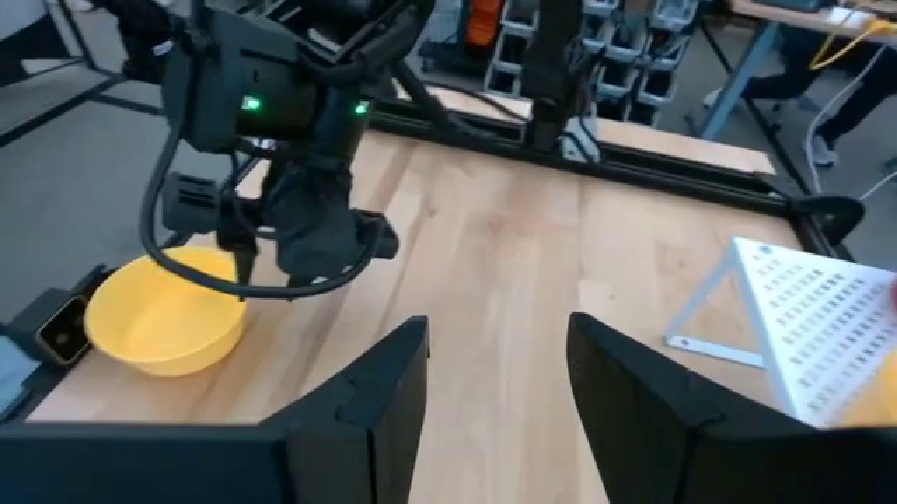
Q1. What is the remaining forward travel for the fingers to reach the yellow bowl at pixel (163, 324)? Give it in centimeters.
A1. About 25 centimeters.

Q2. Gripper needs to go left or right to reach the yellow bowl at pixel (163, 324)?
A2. Left!

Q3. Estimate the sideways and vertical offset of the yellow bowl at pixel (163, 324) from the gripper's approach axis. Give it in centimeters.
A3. Left by 26 centimeters / down by 14 centimeters.

